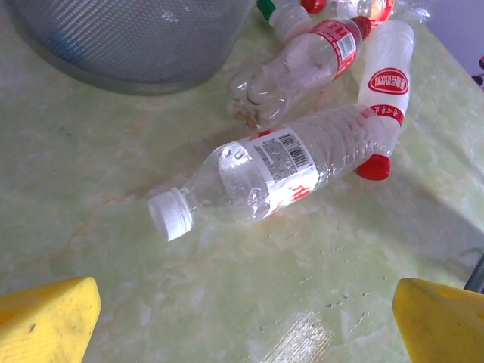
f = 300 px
Horizontally, the red-white bottle at pixel x=386, y=83 is offset from the gripper to the right.
Horizontally, the red-and-white label at pixel x=333, y=30 is offset from the gripper to the right.
Horizontally, the red-white barcode label at pixel x=284, y=162 is offset from the gripper to the right.
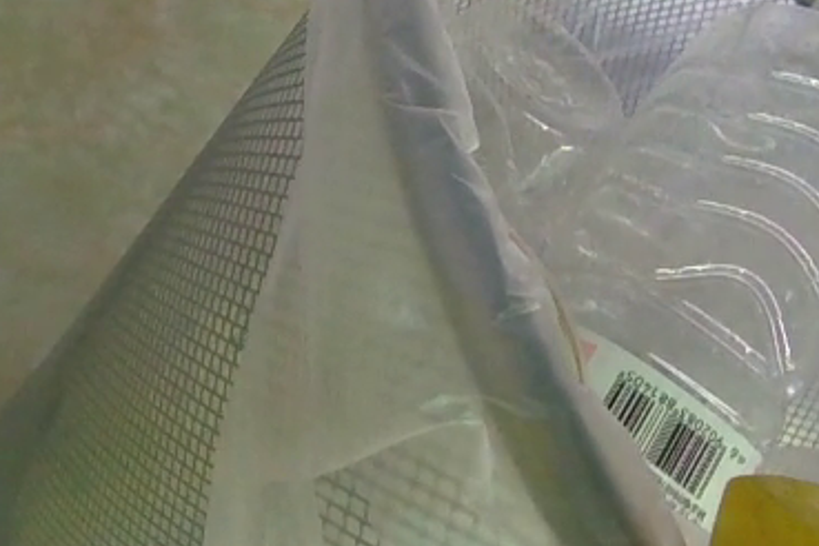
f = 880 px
Horizontally, the barcode label is offset from the gripper to the right.
